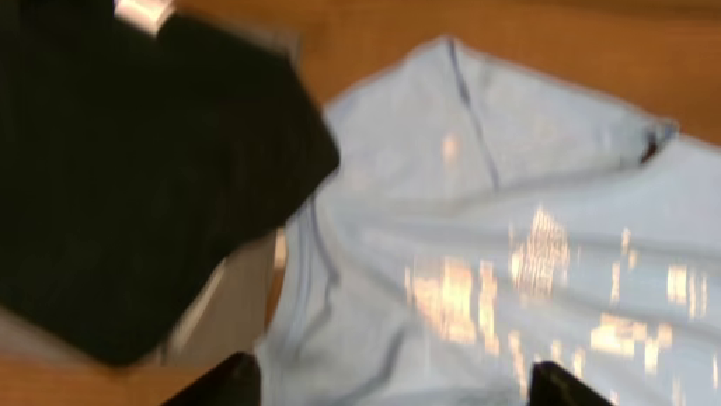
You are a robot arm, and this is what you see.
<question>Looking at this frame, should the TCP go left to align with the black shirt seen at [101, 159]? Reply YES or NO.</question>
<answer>YES</answer>
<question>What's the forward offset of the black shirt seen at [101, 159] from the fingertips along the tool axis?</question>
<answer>0.171m</answer>
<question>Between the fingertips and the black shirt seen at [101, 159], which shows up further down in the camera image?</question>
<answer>the fingertips</answer>
